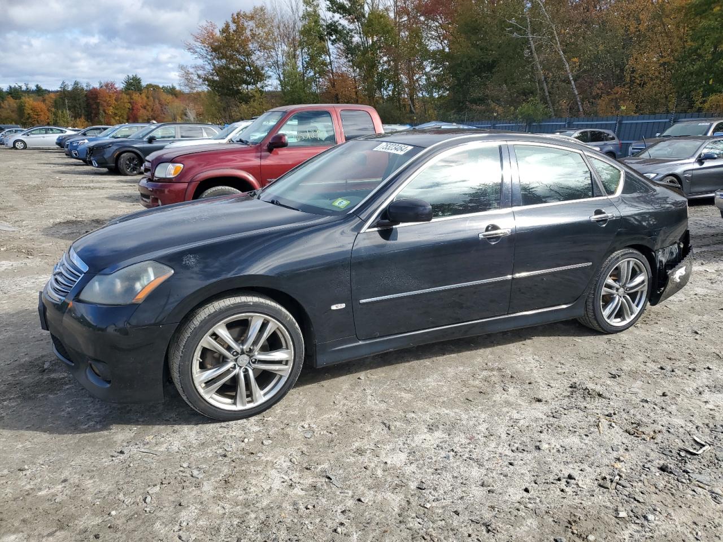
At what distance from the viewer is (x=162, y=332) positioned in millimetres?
3143

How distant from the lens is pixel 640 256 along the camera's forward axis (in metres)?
4.75

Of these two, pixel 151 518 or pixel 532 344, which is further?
pixel 532 344

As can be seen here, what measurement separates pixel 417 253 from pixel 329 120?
5544mm

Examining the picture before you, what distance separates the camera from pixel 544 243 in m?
4.20

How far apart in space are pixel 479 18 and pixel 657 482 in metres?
40.7

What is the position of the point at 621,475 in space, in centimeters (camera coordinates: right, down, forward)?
(131, 103, 290)

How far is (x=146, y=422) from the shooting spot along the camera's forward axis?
3428 mm

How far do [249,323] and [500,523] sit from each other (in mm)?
1712

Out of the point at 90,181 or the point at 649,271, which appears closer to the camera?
the point at 649,271

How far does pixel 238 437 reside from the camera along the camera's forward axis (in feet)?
10.7

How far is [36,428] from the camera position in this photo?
332 centimetres

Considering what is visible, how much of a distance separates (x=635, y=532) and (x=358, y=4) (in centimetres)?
5265

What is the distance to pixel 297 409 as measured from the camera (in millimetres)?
3584

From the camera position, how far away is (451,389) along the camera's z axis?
384 centimetres

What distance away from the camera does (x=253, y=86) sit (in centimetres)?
5084

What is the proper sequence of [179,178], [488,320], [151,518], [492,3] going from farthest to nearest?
1. [492,3]
2. [179,178]
3. [488,320]
4. [151,518]

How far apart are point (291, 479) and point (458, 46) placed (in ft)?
137

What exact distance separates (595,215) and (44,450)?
4.01m

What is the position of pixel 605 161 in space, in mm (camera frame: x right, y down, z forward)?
(2016, -904, 4770)

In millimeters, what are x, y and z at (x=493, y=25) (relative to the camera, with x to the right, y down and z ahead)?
(8555, -15956, 37406)

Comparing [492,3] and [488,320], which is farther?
[492,3]

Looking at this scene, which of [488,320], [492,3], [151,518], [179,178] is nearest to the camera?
[151,518]
